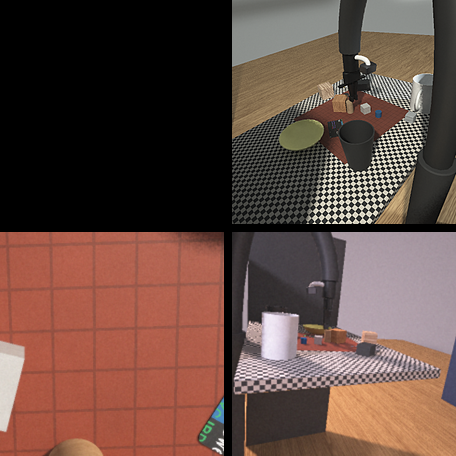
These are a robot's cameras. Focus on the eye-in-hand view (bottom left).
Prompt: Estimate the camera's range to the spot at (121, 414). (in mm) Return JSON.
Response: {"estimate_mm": 183}

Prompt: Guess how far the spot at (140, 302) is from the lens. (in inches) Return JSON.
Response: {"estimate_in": 7.0}

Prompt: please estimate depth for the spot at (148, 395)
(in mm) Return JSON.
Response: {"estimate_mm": 185}

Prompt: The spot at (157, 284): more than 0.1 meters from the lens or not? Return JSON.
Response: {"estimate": true}

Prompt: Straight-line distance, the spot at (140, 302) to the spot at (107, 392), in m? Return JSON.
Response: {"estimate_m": 0.040}

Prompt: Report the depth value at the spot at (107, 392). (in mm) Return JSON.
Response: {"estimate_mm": 181}

